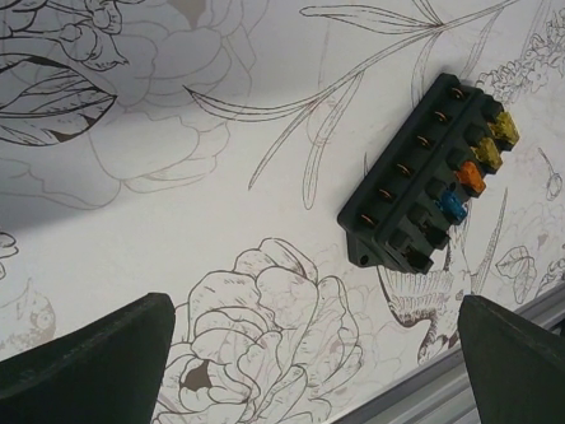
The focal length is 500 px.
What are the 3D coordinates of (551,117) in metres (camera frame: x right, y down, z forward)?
(0.177, -0.062, 0.319)

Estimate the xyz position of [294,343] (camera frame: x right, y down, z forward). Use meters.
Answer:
(0.006, 0.067, 0.253)

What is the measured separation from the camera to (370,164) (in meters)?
0.244

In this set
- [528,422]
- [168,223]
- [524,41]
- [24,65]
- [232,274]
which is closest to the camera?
[528,422]

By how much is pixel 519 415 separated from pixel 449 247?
0.210m

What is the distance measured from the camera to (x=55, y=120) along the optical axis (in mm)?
165

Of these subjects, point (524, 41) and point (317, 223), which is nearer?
point (317, 223)

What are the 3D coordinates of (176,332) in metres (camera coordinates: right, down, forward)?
(-0.045, 0.052, 0.212)

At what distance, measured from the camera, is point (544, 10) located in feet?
0.921

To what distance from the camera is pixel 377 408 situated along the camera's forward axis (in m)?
0.312

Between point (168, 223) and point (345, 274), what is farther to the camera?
point (345, 274)

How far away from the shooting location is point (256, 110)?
20.2cm

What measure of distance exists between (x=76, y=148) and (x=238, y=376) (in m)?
0.130

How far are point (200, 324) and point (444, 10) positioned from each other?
0.186m

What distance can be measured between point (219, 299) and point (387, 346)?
0.421 feet

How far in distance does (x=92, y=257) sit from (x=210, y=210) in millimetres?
48

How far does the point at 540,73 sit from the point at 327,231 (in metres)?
0.173

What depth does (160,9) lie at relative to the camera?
0.564 ft

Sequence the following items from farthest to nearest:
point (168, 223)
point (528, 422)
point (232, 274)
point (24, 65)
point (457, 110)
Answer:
point (457, 110) > point (232, 274) > point (168, 223) > point (24, 65) > point (528, 422)

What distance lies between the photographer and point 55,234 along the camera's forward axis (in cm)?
17.5

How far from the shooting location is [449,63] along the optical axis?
252 mm

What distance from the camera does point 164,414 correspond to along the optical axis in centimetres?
22.2
